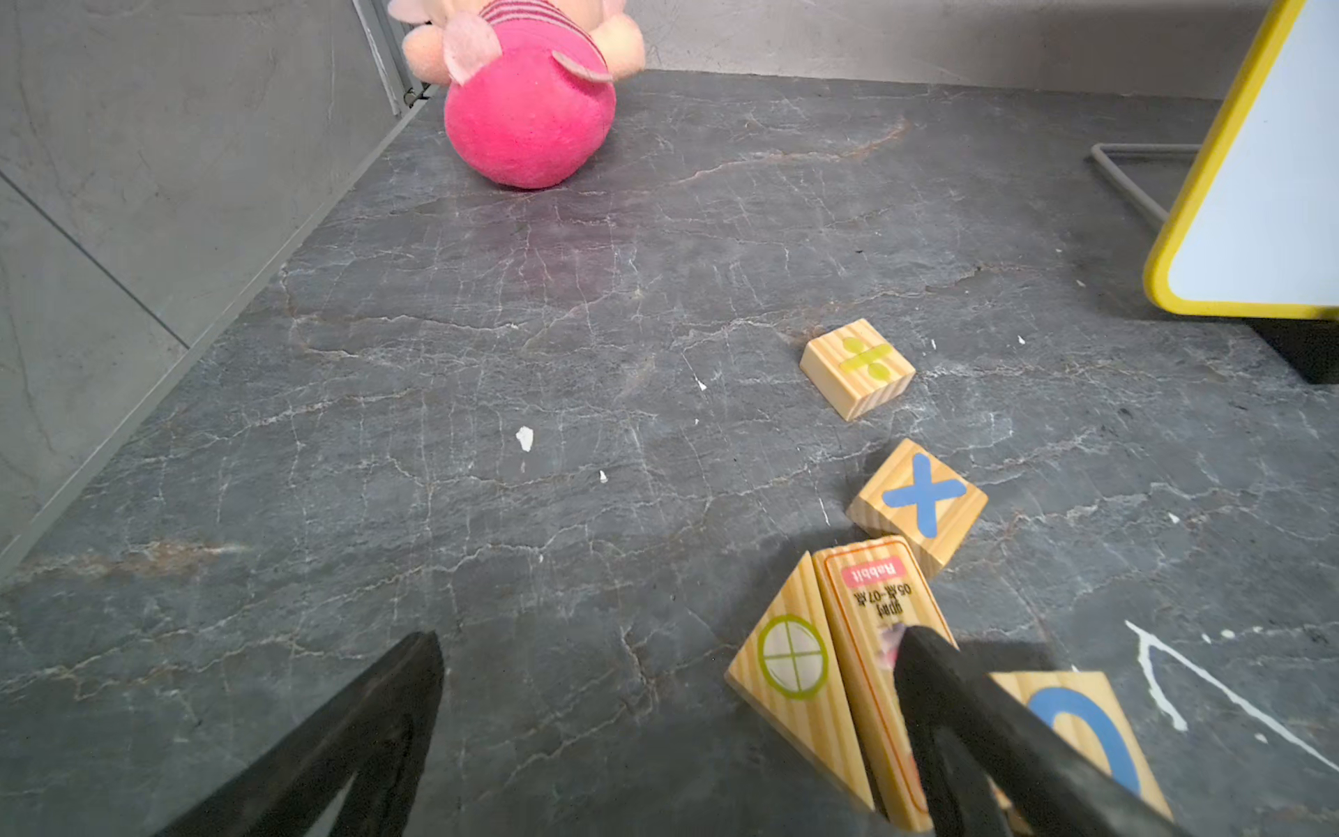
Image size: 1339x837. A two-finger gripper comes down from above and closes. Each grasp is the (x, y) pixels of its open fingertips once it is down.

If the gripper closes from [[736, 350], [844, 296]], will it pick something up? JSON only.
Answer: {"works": false, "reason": "misses"}

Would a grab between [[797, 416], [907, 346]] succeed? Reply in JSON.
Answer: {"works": true}

